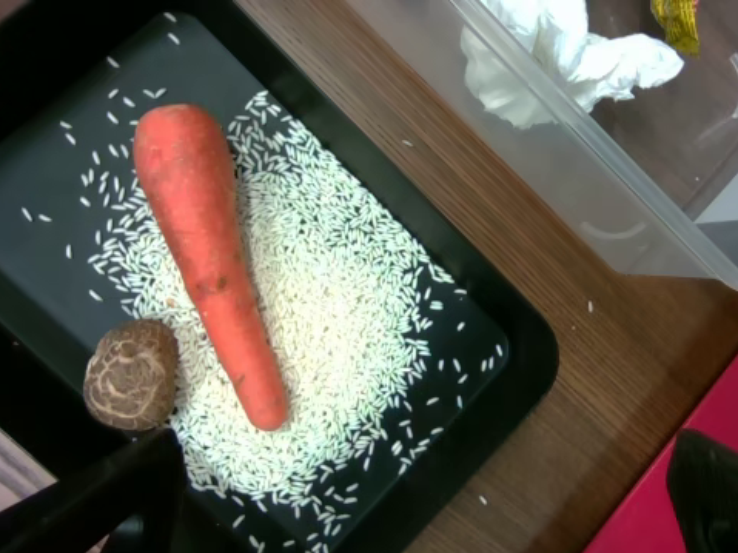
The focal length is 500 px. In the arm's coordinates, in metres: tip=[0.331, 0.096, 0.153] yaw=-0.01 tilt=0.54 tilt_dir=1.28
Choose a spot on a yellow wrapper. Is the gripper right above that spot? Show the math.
Yellow wrapper: at (681, 28)
Where the gripper would land: (376, 364)
Error right in the picture: about 0.152 m
Error up in the picture: about 0.174 m
Picture right, in the arm's axes = (cos(yaw), sin(yaw)) = (cos(-0.01), sin(-0.01)) = (1.000, -0.010)
Picture up, in the arm's axes = (-sin(yaw), cos(yaw)) = (0.010, 1.000)
Move = error right * picture right + error up * picture up = 0.152 * (1.000, -0.010) + 0.174 * (0.010, 1.000) = (0.154, 0.172) m
New position = tip + move = (0.331, 0.096) + (0.154, 0.172) = (0.485, 0.268) m
Length of the move = sqrt(0.154^2 + 0.172^2) = 0.231 m
Lined up (within 0.02 m)? 0.231 >= 0.02, so no
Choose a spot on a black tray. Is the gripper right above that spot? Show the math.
Black tray: at (37, 59)
Where the gripper would land: (376, 364)
Error right in the picture: about -0.153 m
Error up in the picture: about 0.137 m
Picture right, in the arm's axes = (cos(yaw), sin(yaw)) = (cos(-0.01), sin(-0.01)) = (1.000, -0.010)
Picture up, in the arm's axes = (-sin(yaw), cos(yaw)) = (0.010, 1.000)
Move = error right * picture right + error up * picture up = -0.153 * (1.000, -0.010) + 0.137 * (0.010, 1.000) = (-0.152, 0.139) m
New position = tip + move = (0.331, 0.096) + (-0.152, 0.139) = (0.179, 0.235) m
Length of the move = sqrt((-0.152)^2 + 0.139^2) = 0.206 m
Lined up (within 0.02 m)? 0.206 >= 0.02, so no
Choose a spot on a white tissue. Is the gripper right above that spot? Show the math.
White tissue: at (600, 67)
Where the gripper would land: (376, 364)
Error right in the picture: about 0.102 m
Error up in the picture: about 0.144 m
Picture right, in the arm's axes = (cos(yaw), sin(yaw)) = (cos(-0.01), sin(-0.01)) = (1.000, -0.010)
Picture up, in the arm's axes = (-sin(yaw), cos(yaw)) = (0.010, 1.000)
Move = error right * picture right + error up * picture up = 0.102 * (1.000, -0.010) + 0.144 * (0.010, 1.000) = (0.103, 0.143) m
New position = tip + move = (0.331, 0.096) + (0.103, 0.143) = (0.434, 0.239) m
Length of the move = sqrt(0.103^2 + 0.143^2) = 0.176 m
Lined up (within 0.02 m)? 0.176 >= 0.02, so no
